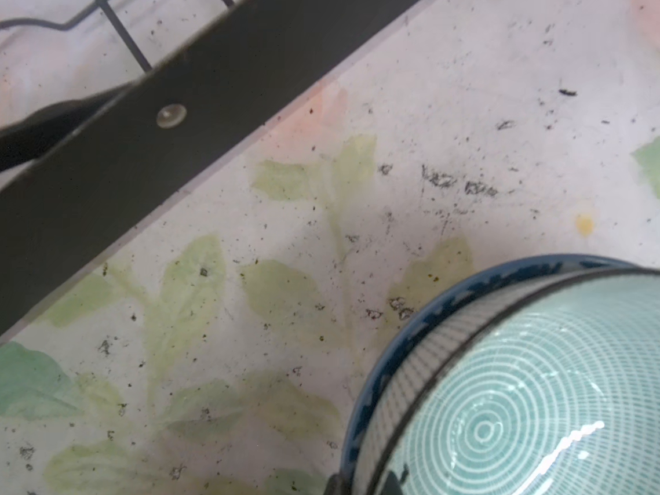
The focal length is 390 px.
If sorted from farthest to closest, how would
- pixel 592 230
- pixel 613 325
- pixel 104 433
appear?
1. pixel 104 433
2. pixel 592 230
3. pixel 613 325

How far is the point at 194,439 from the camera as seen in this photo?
0.166 m

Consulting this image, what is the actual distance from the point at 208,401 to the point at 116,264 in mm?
67

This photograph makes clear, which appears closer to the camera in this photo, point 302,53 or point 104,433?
point 302,53

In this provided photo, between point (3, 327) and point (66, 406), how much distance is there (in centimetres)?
4.3

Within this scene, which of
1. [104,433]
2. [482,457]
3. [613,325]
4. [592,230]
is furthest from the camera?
[104,433]

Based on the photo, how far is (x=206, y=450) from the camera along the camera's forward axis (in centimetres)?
16.5

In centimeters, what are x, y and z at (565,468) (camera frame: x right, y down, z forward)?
(7.7, 6.7, 11.7)

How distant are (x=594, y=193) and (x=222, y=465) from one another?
0.185 meters

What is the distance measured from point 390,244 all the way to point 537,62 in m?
0.091

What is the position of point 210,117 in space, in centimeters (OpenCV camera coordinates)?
(-3.5, -3.6, 12.3)

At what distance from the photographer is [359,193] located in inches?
6.40

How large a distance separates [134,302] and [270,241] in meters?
0.063

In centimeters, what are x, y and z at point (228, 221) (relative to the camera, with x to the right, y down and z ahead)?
(-4.2, -1.0, 17.0)

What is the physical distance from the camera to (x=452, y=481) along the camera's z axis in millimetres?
119

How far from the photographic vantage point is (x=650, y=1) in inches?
5.95

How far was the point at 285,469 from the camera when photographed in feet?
0.524

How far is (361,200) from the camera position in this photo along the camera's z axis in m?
0.162

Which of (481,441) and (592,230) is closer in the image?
(481,441)

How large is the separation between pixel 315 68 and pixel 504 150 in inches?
3.16

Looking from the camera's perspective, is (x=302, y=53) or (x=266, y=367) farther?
(x=266, y=367)

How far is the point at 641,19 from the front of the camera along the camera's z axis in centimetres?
15.1

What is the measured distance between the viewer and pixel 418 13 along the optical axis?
0.163 m
